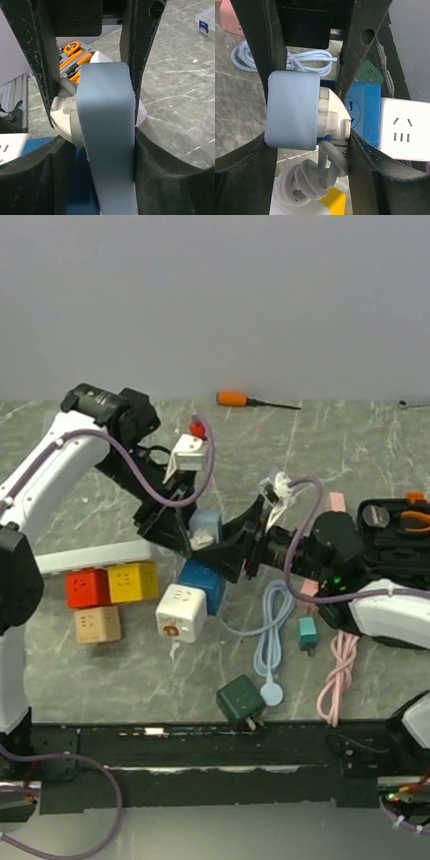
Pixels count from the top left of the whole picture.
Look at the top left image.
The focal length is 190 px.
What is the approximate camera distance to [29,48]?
0.369ft

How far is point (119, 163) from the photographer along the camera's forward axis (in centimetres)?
11.2

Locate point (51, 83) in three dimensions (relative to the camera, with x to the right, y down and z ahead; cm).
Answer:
(-3.7, -1.6, 12.8)

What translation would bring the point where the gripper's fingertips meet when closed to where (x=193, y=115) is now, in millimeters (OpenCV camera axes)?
(159, -4, 199)

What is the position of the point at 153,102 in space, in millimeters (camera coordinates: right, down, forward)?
(96, -11, 402)

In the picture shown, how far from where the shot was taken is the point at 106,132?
9.8 cm

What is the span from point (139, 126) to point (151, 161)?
300 millimetres

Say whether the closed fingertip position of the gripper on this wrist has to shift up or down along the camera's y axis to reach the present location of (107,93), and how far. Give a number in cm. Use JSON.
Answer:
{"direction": "up", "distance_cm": 2.4}

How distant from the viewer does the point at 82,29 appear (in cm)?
15.5

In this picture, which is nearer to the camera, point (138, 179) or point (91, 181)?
point (138, 179)

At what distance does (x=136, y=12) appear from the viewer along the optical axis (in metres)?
0.106

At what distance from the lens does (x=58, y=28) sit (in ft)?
0.505

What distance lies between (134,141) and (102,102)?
0.104ft

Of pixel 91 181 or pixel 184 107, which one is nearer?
pixel 91 181

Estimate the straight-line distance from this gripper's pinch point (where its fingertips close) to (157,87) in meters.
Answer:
0.304

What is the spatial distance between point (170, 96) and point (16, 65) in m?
0.553

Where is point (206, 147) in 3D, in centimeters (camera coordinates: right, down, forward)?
(15.6, 6.3, 30.4)

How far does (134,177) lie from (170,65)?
1.274 feet

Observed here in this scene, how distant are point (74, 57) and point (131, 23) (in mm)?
520

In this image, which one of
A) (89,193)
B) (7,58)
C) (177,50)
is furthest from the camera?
(7,58)

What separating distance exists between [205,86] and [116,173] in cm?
33.1

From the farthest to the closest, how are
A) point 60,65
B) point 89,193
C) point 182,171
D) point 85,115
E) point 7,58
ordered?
point 7,58 > point 60,65 > point 89,193 > point 85,115 > point 182,171

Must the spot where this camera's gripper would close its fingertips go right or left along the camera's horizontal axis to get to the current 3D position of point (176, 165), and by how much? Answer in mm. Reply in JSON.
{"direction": "right", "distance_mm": 30}

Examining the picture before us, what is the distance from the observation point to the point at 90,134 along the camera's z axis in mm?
98

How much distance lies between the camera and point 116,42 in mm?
614

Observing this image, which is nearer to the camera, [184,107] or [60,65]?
[184,107]

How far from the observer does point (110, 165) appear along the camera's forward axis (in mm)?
112
